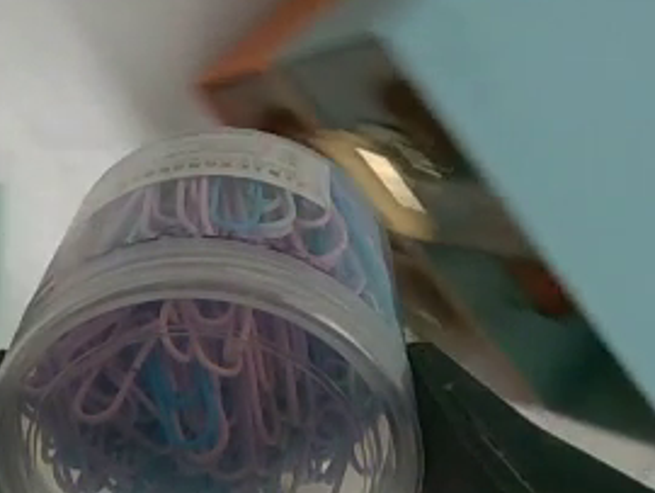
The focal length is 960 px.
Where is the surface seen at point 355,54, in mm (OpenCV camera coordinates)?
(7, -50, 254)

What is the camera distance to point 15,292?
13.42 inches

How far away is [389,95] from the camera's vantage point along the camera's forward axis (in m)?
0.258

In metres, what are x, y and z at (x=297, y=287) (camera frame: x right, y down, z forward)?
(-0.004, 0.005, 0.128)

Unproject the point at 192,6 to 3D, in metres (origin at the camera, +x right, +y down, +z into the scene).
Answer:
(-0.052, -0.092, 0.365)

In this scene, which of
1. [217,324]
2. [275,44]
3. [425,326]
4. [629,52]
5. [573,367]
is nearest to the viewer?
[217,324]

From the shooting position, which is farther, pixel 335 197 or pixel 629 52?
pixel 629 52

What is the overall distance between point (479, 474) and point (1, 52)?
284 mm

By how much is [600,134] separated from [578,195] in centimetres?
1.8

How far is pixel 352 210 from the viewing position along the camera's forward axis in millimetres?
157

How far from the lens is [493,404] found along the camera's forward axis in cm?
11.7

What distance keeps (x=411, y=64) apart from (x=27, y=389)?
144 mm

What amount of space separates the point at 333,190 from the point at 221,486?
0.165 ft

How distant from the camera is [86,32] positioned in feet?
1.139

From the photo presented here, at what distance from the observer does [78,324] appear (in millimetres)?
125

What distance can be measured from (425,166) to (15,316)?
0.537 ft

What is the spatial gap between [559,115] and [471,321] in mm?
94

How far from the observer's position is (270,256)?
5.18 inches

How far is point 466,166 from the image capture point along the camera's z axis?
0.841 feet

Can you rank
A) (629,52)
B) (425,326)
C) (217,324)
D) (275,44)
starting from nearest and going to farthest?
1. (217,324)
2. (629,52)
3. (275,44)
4. (425,326)

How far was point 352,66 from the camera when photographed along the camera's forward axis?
25.8 cm

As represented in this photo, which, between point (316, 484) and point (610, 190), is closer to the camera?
point (316, 484)
